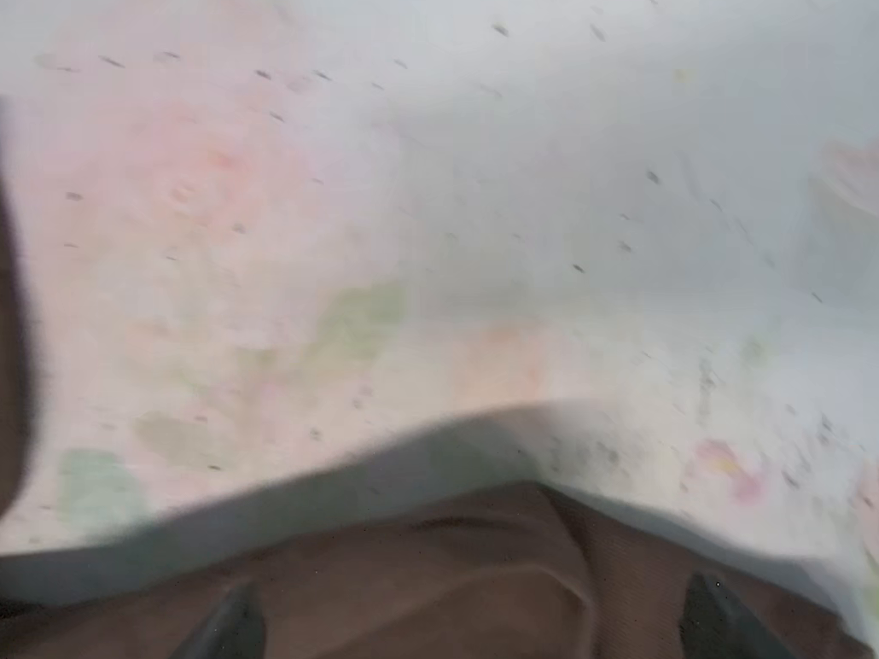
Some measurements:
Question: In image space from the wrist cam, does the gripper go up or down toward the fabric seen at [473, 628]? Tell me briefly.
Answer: Down from the camera's view.

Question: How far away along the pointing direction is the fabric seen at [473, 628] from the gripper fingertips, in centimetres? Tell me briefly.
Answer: 7.2 cm or so.

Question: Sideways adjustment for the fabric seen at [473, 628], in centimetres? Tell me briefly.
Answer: I'd say 0.6 cm right.

